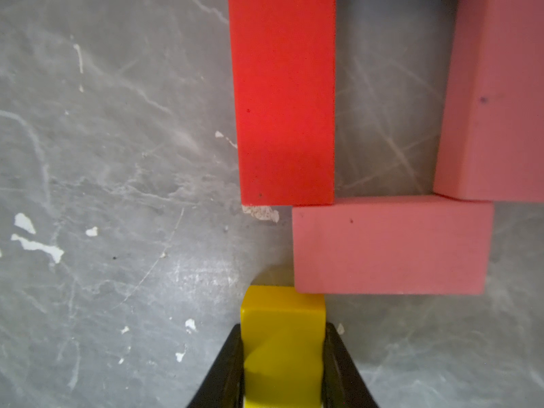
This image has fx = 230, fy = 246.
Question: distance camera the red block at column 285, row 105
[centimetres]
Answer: 6.6 cm, roughly.

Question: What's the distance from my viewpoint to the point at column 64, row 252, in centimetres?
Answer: About 10.1 cm from the camera.

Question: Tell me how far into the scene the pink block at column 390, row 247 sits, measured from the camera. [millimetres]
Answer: Approximately 71 mm.

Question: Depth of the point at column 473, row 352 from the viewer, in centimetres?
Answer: 9.0 cm.

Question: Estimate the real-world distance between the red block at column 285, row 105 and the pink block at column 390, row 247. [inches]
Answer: It comes to 2.0 in.

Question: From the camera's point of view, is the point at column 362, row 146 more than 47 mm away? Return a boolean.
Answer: true

